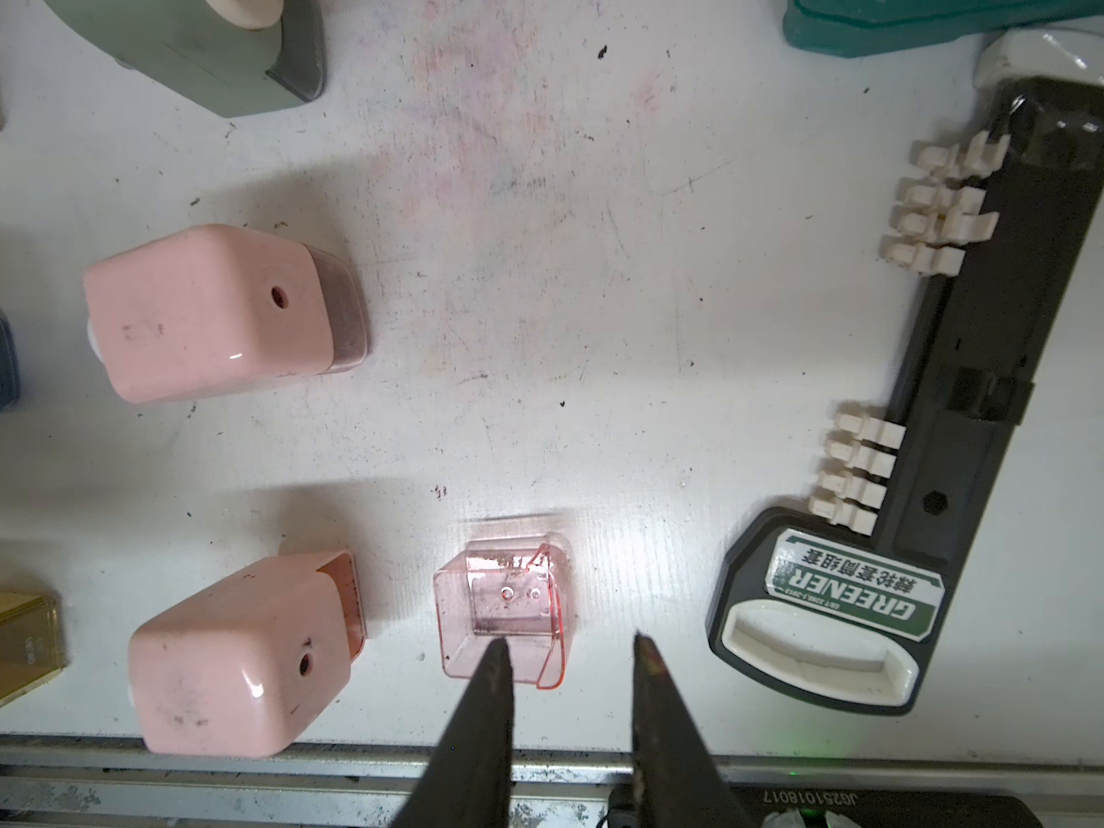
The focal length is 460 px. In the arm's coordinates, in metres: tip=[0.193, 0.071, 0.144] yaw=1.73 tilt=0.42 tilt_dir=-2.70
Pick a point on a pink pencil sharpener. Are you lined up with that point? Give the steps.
Pink pencil sharpener: at (240, 666)
Going straight down, the gripper lands at: (601, 497)
Gap right in the picture ≈ -0.135 m
Gap up in the picture ≈ -0.048 m
Picture right, in the arm's axes = (cos(yaw), sin(yaw)) = (cos(1.73), sin(1.73)) = (-0.159, 0.987)
Picture up, in the arm's axes = (-sin(yaw), cos(yaw)) = (-0.987, -0.159)
Move = gap right × picture right + gap up × picture up = -0.135 × (-0.159, 0.987) + (-0.048) × (-0.987, -0.159) = (0.069, -0.126) m
Goal = tip + move = (0.193, 0.071) + (0.069, -0.126) = (0.262, -0.055) m
Distance to move = √(0.069² + (-0.126)²) = 0.144 m
Lined up (within 0.02 m)? 0.144 ≥ 0.02, so no
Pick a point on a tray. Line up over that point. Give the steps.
Tray: at (506, 616)
Going straight down, the gripper lands at: (601, 497)
Gap right in the picture ≈ -0.048 m
Gap up in the picture ≈ -0.059 m
Picture right, in the arm's axes = (cos(yaw), sin(yaw)) = (cos(1.73), sin(1.73)) = (-0.159, 0.987)
Picture up, in the arm's axes = (-sin(yaw), cos(yaw)) = (-0.987, -0.159)
Move = gap right × picture right + gap up × picture up = -0.048 × (-0.159, 0.987) + (-0.059) × (-0.987, -0.159) = (0.066, -0.038) m
Goal = tip + move = (0.193, 0.071) + (0.066, -0.038) = (0.259, 0.033) m
Distance to move = √(0.066² + (-0.038)²) = 0.076 m
Already lined up (within 0.02 m)? 0.076 ≥ 0.02, so no
